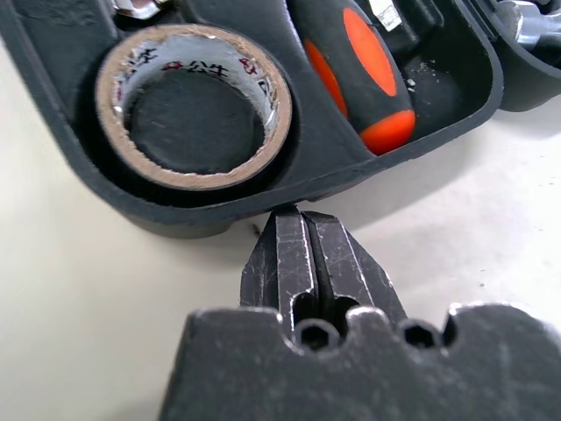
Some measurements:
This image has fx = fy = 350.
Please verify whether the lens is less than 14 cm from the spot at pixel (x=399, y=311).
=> Yes.
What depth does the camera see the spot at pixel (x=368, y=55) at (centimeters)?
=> Depth: 11.8 cm.
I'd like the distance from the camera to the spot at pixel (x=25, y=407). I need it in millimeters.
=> The depth is 86 mm.
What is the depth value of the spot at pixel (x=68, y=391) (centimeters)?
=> Roughly 8.9 cm.
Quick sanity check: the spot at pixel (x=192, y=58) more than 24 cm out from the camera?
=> No.
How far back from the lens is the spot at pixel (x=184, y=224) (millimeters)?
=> Roughly 84 mm.
